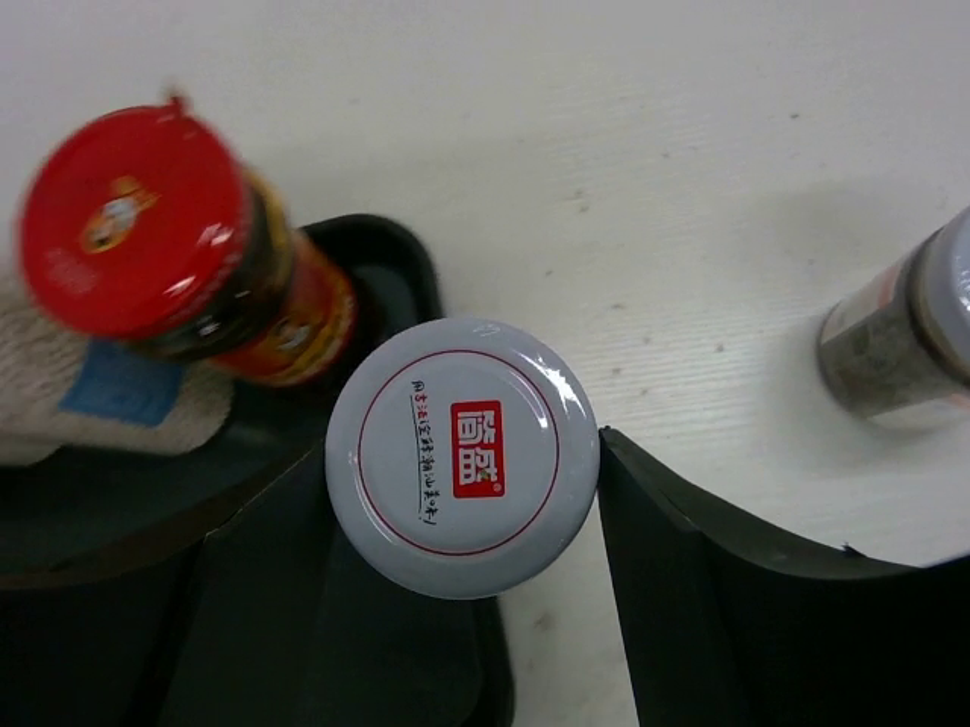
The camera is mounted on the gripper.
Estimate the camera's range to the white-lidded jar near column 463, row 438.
12.8 centimetres
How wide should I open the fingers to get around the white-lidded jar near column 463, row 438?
5.9 centimetres
